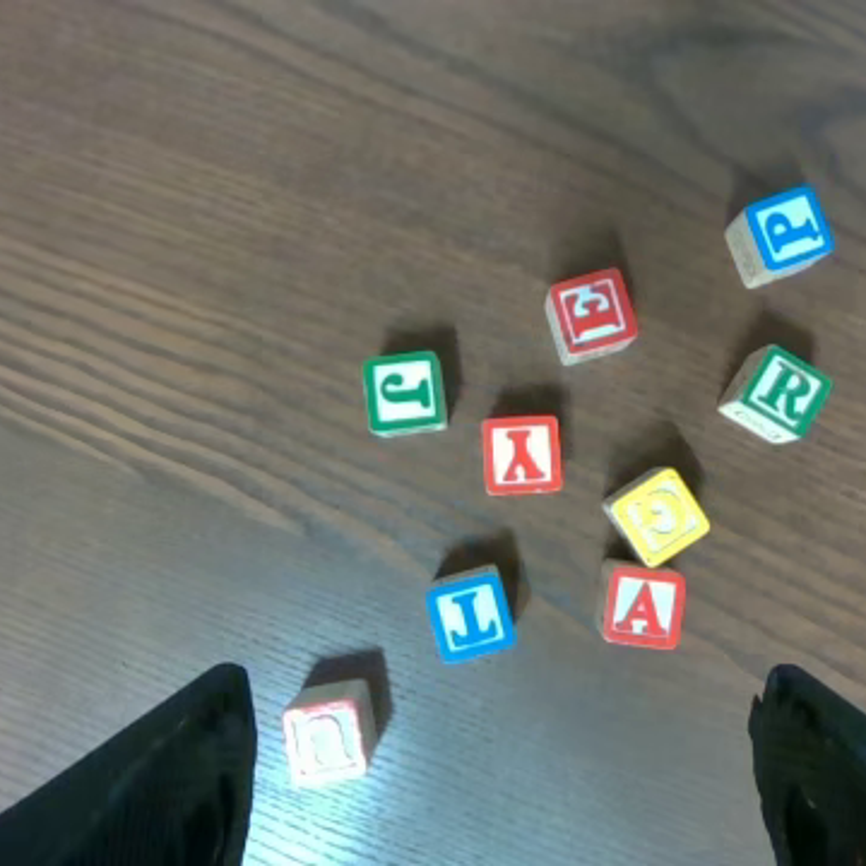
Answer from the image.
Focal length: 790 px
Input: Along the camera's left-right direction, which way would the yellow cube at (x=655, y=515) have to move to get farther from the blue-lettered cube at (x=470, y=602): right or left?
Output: right
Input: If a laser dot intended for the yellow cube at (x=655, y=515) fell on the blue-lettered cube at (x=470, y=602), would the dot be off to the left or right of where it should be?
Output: left
